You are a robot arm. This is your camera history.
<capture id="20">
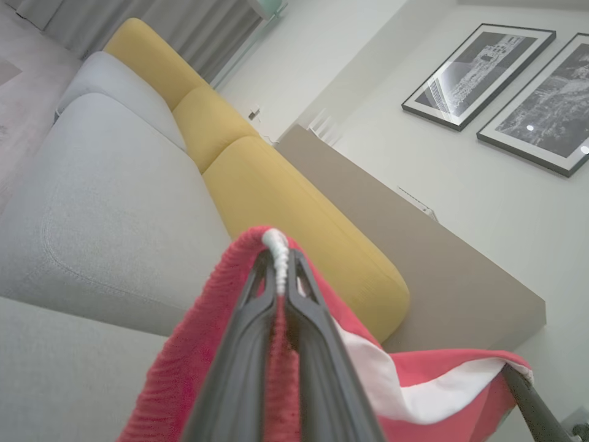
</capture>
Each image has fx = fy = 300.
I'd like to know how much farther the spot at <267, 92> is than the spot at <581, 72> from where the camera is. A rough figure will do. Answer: around 100 cm
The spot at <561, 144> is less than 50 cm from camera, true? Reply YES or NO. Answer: NO
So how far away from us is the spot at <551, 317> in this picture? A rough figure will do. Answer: around 96 cm
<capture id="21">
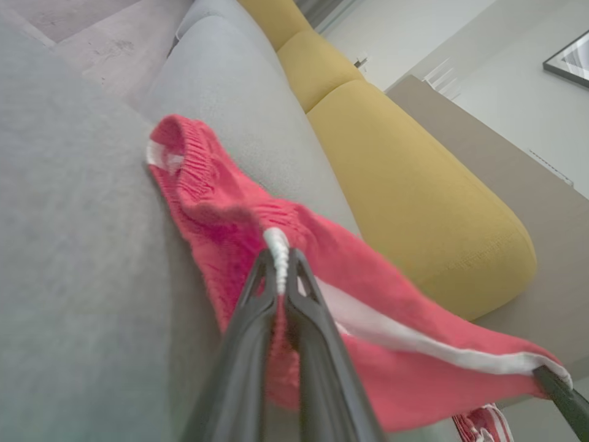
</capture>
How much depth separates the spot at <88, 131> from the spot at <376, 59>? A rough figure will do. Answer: around 181 cm
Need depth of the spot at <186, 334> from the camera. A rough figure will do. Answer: around 14 cm
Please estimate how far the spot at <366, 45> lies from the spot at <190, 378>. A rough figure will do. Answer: around 249 cm
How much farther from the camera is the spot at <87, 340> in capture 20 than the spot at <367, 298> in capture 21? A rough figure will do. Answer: 16 cm
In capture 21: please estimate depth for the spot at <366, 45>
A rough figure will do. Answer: around 217 cm
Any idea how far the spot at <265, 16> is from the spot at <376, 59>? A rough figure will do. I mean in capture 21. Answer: around 92 cm
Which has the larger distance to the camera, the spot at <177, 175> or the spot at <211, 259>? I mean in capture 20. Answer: the spot at <177, 175>
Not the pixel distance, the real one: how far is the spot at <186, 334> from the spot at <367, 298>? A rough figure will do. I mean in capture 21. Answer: around 9 cm
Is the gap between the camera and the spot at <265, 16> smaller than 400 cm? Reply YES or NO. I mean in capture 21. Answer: YES
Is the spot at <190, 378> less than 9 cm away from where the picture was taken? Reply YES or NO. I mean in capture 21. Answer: NO
